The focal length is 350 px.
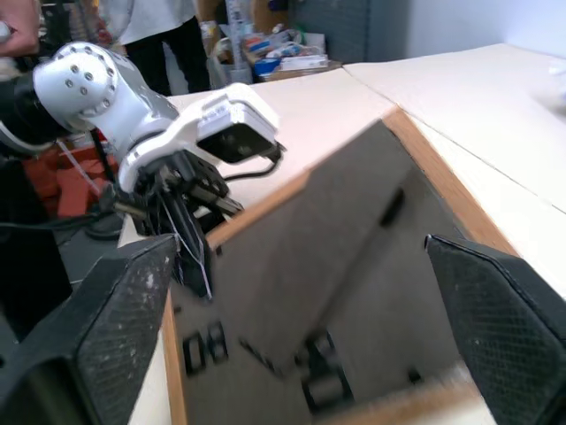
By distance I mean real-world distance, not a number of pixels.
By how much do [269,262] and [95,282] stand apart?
12.1 cm

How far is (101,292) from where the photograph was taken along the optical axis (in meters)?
0.064

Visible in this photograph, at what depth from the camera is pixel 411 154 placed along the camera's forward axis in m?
0.158

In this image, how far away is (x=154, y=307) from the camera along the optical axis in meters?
0.083

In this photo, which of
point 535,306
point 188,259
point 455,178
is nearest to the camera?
point 535,306

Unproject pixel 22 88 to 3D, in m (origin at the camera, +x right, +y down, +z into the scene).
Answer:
(-0.194, -0.094, 0.261)

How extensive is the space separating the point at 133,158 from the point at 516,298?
0.706ft

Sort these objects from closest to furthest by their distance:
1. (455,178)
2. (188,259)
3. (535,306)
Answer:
(535,306) < (455,178) < (188,259)

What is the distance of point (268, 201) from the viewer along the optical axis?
198 millimetres

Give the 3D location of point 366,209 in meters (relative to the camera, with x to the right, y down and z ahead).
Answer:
(0.041, -0.001, 0.162)

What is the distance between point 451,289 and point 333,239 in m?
0.079

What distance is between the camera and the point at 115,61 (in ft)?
0.865

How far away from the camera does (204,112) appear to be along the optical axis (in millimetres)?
218

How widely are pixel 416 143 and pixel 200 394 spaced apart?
163 mm

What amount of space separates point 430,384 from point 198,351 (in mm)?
118

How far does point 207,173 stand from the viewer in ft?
0.756

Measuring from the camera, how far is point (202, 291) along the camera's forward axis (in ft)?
0.635

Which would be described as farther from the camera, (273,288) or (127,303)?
(273,288)

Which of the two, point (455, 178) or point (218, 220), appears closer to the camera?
point (455, 178)

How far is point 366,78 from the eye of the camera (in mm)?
714

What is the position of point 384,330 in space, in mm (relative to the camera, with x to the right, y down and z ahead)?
(42, 47, 137)

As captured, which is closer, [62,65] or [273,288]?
[273,288]

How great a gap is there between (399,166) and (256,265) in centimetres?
8.8
